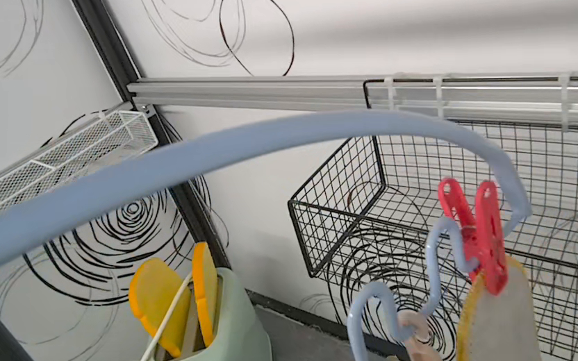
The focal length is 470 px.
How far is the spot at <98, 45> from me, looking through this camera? around 76.4 centimeters
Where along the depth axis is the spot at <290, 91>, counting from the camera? around 54.6 centimeters
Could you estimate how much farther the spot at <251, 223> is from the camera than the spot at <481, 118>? around 43.2 centimeters
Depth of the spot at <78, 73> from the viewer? around 75.6 centimeters
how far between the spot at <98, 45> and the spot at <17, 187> around 23.5 centimeters
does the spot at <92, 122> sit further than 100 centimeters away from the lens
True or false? false
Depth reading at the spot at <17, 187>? around 68.3 centimeters
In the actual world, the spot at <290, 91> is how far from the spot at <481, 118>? around 22.1 centimeters
